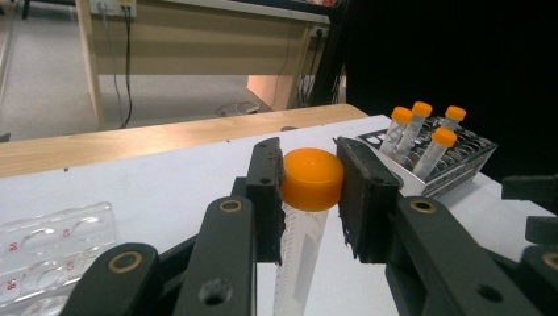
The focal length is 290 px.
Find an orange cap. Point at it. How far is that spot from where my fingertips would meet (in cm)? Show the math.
Where the fingertips would meet: at (303, 162), depth ≈ 11.2 cm
Orange cap: at (312, 182), depth ≈ 9.1 cm
Forward = object depth − fingertip depth = 9.1 − 11.2 = -2.1 cm
Right of the fingertips ≈ 0.1 cm
Down from the fingertips ≈ 0.6 cm
Straight-line distance = √(forward² + right² + down²) = √((-2.1)² + 0.1² + 0.6²) = 2.2 cm
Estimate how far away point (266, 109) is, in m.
2.15
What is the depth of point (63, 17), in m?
3.06
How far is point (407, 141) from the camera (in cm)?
37.2
